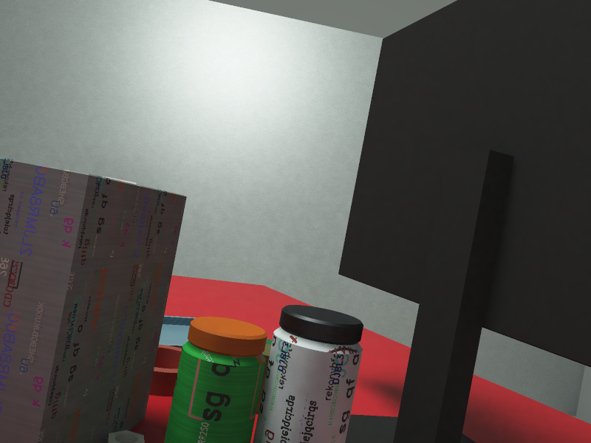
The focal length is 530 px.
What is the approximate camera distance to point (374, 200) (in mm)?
642

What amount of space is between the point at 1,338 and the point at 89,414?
0.288 feet

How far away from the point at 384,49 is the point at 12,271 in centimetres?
53.3

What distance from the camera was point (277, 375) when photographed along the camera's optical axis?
1.243 ft

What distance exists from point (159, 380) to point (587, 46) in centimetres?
47.0

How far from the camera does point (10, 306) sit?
310mm

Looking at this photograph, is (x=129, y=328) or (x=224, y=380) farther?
(x=129, y=328)

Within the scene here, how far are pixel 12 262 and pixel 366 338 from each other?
2.645 feet

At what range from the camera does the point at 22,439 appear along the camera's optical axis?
0.306 m

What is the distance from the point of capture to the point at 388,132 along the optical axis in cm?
63.8

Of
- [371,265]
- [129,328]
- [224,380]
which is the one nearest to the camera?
[224,380]

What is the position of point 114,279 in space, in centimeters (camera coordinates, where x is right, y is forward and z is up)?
(-12.3, 36.2, -3.9)

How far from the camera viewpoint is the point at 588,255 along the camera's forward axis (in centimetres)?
35.5

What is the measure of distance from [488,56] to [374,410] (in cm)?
39.6

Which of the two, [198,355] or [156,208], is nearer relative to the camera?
[198,355]

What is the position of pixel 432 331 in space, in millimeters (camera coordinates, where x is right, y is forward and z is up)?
(116, 452, -93)

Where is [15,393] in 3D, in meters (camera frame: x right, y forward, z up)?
(-0.162, 0.308, -0.100)

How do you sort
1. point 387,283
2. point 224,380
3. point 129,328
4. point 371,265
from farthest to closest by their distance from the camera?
1. point 371,265
2. point 387,283
3. point 129,328
4. point 224,380

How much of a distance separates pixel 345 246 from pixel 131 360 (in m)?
0.346

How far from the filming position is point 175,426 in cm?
36.9

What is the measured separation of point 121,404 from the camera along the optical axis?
16.24 inches

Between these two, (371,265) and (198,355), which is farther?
(371,265)

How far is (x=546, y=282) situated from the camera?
383 millimetres
